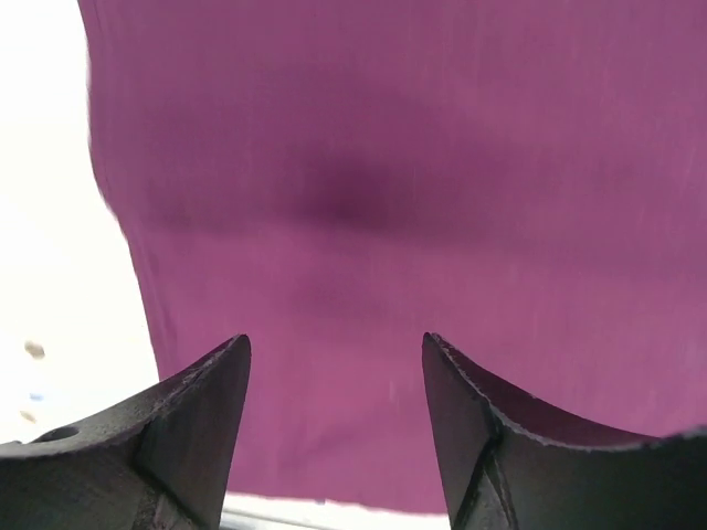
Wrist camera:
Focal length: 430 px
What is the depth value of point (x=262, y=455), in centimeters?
Point (x=262, y=455) sits about 27.9 cm away.
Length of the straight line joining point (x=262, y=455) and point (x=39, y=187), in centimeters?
I get 19.9 cm.
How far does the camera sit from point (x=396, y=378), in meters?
The camera is 0.229 m from point (x=396, y=378).
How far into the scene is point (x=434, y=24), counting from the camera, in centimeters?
It's about 13.7 cm away.
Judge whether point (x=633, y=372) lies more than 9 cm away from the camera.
Yep.
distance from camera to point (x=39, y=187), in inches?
The depth is 7.1 in.
